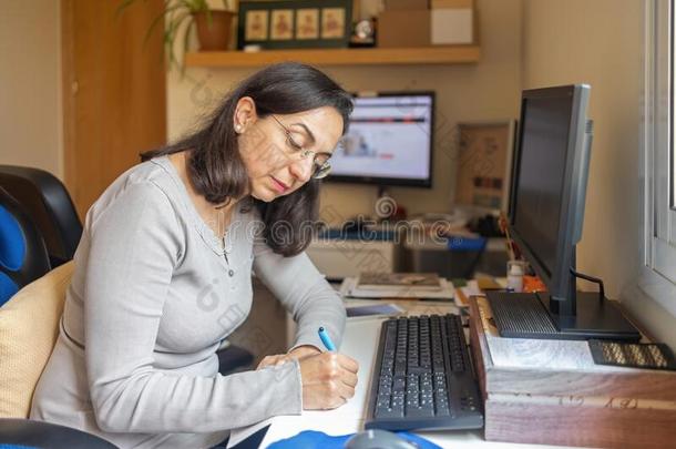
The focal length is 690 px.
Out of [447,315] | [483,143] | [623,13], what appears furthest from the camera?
[483,143]

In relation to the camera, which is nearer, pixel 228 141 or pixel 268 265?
pixel 228 141

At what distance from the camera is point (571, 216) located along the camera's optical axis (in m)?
0.97

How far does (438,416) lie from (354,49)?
7.15 ft

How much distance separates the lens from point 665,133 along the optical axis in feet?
3.45

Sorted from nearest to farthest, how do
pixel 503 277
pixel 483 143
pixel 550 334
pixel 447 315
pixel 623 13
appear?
pixel 550 334, pixel 623 13, pixel 447 315, pixel 503 277, pixel 483 143

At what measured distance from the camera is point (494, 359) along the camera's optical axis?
0.95 metres

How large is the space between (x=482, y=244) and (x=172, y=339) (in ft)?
5.21

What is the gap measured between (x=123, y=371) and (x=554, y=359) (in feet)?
2.03

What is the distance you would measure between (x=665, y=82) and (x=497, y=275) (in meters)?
1.70

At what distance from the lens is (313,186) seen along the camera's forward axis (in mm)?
1513

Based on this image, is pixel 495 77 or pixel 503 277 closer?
pixel 503 277

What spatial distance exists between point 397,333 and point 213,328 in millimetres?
369

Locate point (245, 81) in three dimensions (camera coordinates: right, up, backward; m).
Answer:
(-0.17, 0.26, -1.28)

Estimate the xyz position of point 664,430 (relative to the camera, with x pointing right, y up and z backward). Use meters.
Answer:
(0.42, -0.26, -0.88)

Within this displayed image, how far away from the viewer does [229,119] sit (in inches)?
48.6

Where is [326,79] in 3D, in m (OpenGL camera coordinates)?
(-0.02, 0.26, -1.24)

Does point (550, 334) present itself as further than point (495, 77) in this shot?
No

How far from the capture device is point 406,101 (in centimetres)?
279

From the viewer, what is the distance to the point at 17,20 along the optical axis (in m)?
3.53

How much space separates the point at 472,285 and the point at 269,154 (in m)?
0.92

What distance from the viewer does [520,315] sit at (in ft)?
3.83

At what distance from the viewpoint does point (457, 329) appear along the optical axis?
137 cm
